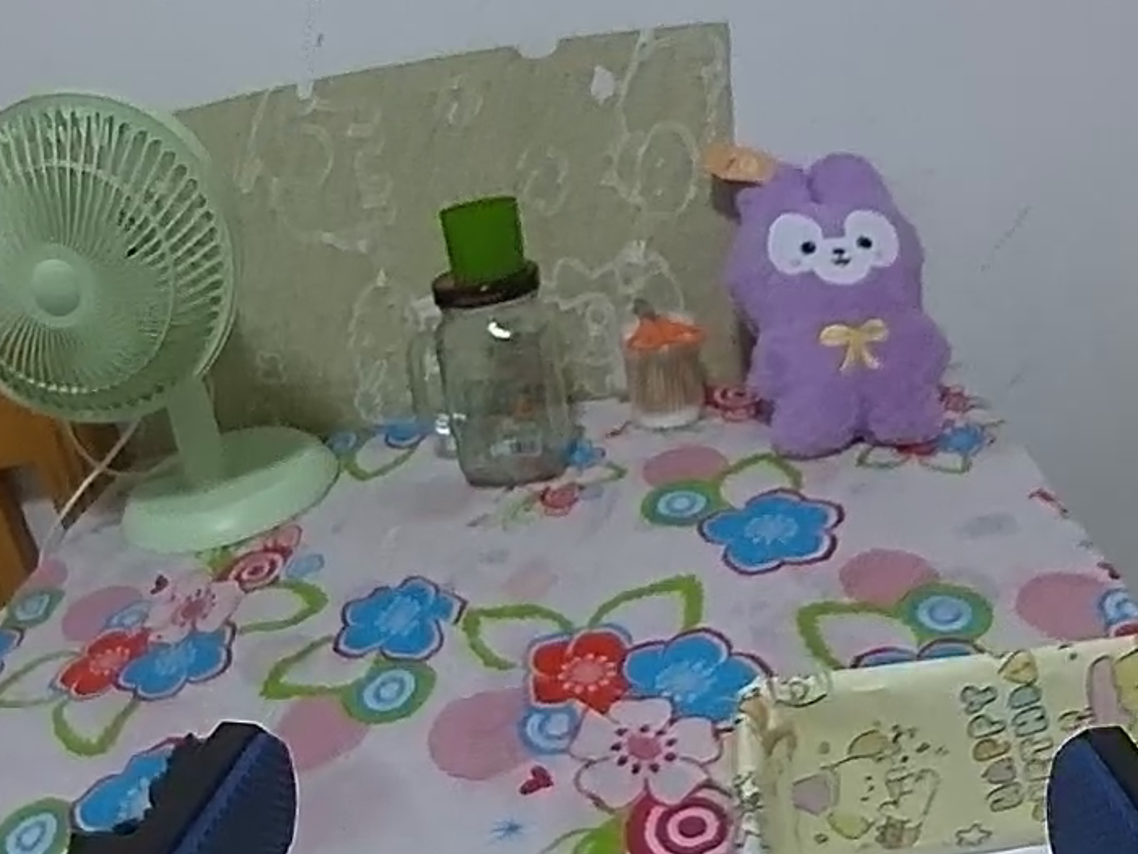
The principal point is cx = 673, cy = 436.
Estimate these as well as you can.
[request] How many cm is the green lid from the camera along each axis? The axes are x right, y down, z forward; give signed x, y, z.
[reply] (-11.7, -14.4, 60.9)
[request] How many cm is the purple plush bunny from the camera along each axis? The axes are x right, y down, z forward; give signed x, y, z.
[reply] (10.4, -13.4, 65.5)
